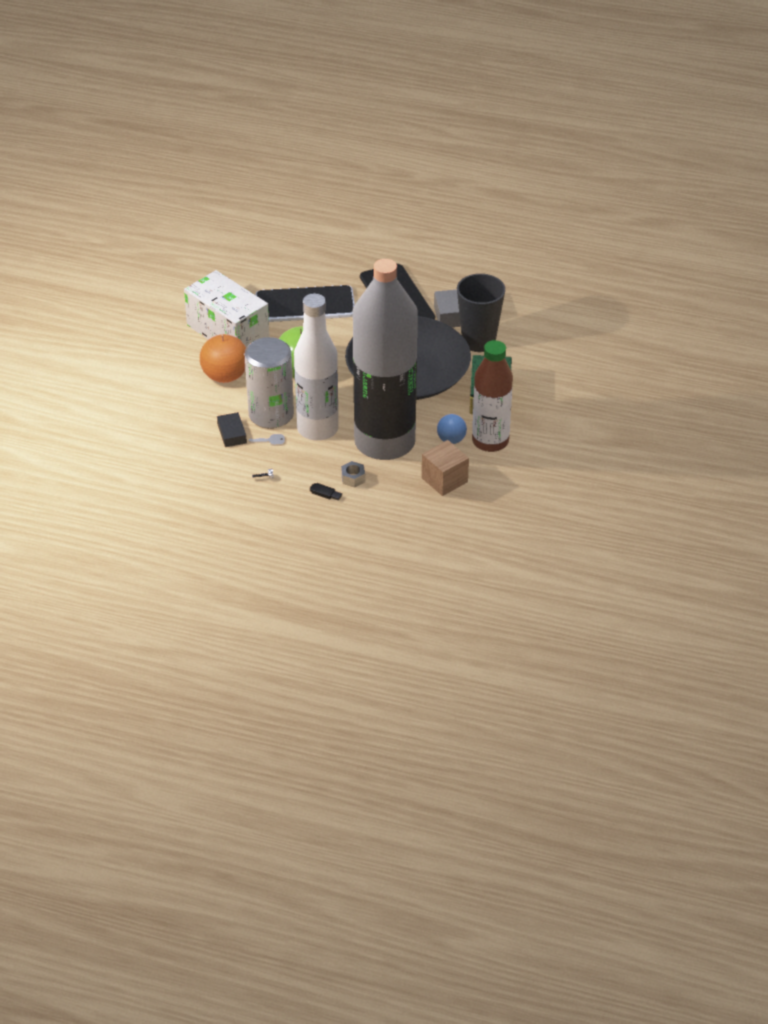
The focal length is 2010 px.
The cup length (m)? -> approximately 0.12 m
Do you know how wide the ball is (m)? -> approximately 0.04 m
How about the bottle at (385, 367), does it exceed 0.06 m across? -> yes
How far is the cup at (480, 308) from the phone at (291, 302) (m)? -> approximately 0.32 m
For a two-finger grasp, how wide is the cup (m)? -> approximately 0.06 m
